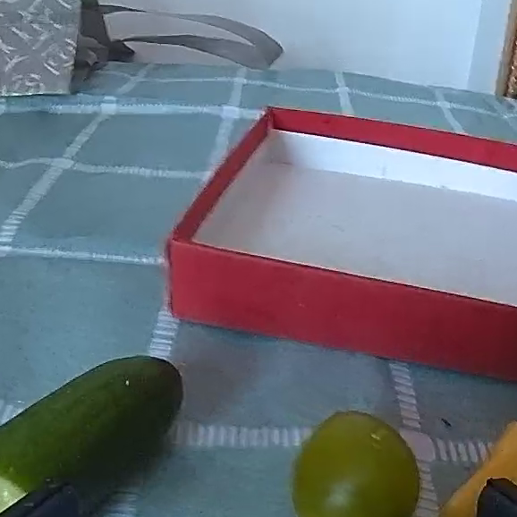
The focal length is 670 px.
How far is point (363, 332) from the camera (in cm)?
23.9
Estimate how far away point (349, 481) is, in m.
0.16
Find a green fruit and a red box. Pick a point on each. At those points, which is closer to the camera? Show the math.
Green fruit: at (353, 480), depth ≈ 16.1 cm
Red box: at (492, 258), depth ≈ 31.7 cm
Compare the depths: 16.1 < 31.7
Closer: green fruit
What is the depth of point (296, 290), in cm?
23.4
